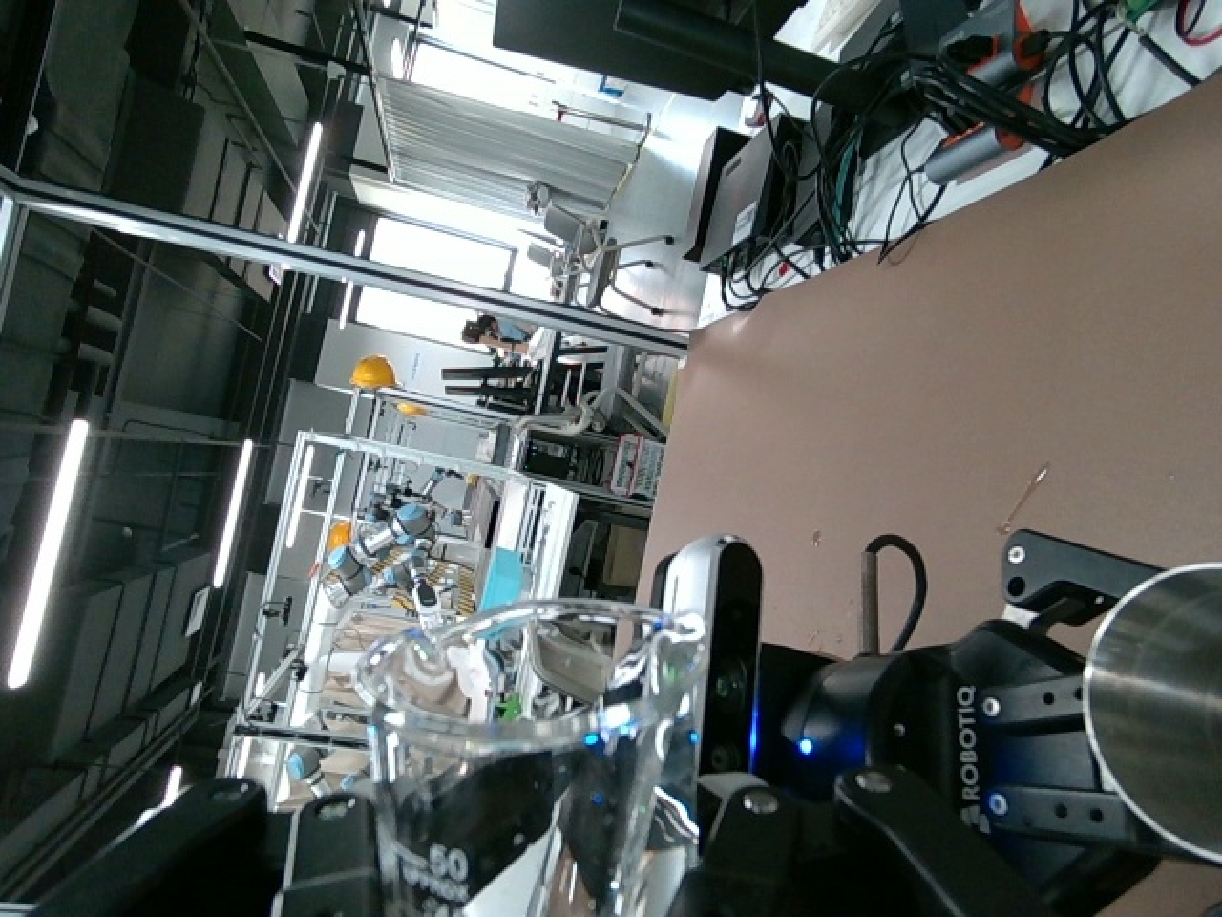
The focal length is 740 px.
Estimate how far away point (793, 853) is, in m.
0.10
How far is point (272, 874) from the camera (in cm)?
9.8
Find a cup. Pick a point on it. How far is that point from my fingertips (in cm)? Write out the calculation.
Where the fingertips would meet: pixel (566, 730), depth ~ 16.4 cm
Cup: pixel (531, 726), depth ~ 10.8 cm
Forward = object depth - fingertip depth = 10.8 - 16.4 = -5.6 cm
Right of the fingertips ~ -0.1 cm
Down from the fingertips ~ -2.1 cm
Straight-line distance = sqrt(forward**2 + right**2 + down**2) = sqrt((-5.6)**2 + (-0.1)**2 + (-2.1)**2) = 6.0 cm
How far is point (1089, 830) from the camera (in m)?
0.19
